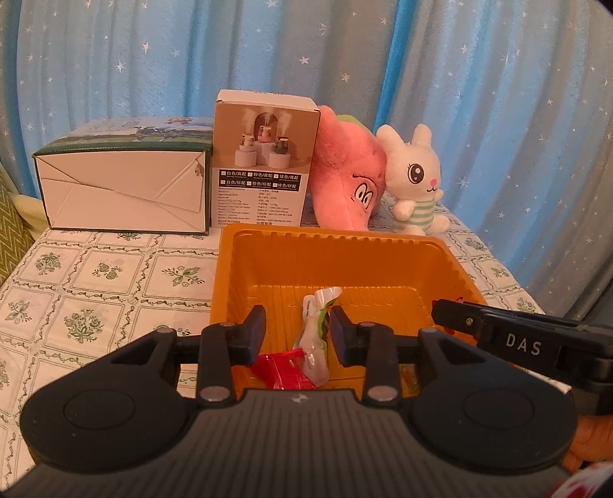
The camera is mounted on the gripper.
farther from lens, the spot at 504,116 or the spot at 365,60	The spot at 504,116
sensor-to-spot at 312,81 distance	0.560 m
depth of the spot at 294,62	0.545 m
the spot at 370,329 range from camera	0.098 m
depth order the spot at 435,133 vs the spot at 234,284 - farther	The spot at 435,133
